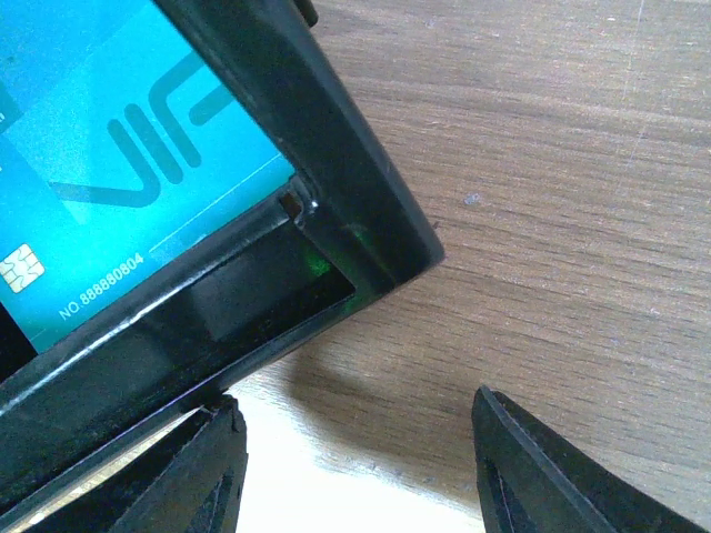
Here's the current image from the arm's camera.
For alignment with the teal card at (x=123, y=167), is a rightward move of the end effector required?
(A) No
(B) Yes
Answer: A
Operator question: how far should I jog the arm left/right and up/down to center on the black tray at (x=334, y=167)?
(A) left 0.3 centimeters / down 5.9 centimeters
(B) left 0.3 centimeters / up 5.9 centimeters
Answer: B
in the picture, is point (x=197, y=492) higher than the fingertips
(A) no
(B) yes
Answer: A
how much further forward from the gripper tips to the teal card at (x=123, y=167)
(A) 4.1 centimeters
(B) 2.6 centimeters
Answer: B
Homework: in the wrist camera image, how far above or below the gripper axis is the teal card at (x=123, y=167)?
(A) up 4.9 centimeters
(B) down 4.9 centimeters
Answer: A
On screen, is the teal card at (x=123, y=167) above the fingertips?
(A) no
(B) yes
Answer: B
